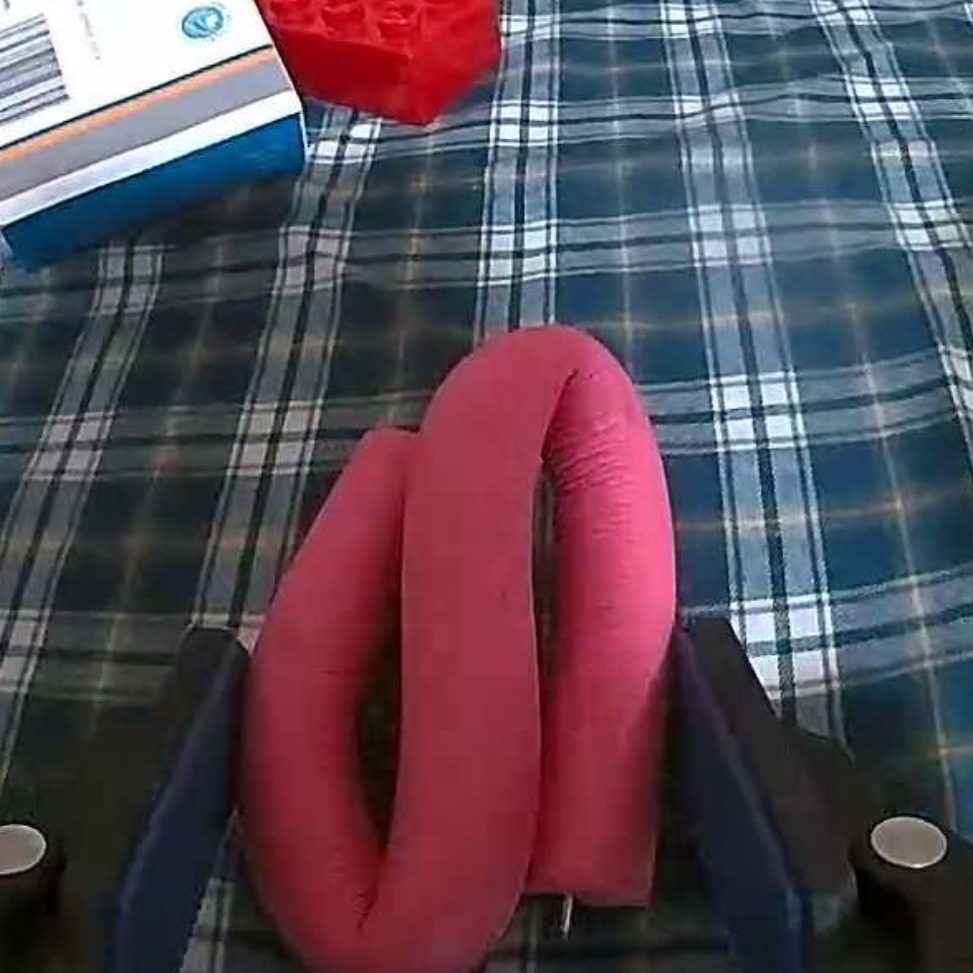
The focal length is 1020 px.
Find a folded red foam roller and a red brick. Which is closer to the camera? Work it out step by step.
Folded red foam roller: pixel (495, 646), depth ≈ 10.4 cm
Red brick: pixel (379, 33), depth ≈ 20.6 cm
Depths: 10.4 < 20.6
Closer to the camera: folded red foam roller
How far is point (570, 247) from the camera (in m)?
0.181
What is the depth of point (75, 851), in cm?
7.4
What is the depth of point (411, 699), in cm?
10.3
